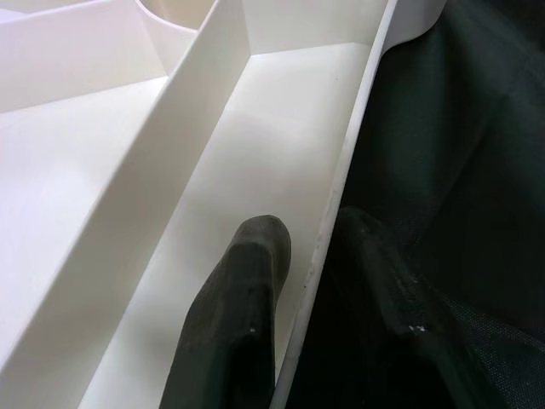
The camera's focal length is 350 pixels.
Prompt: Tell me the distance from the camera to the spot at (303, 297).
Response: The z-distance from the camera to the spot at (303, 297) is 7.3 cm.

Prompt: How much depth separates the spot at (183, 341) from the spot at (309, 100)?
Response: With the spot at (183, 341) set to zero depth, the spot at (309, 100) sits at 10.3 cm.

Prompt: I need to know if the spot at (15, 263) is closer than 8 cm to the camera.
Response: No

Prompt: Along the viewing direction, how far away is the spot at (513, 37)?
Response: Along the camera's viewing axis, the spot at (513, 37) is 17.9 cm out.

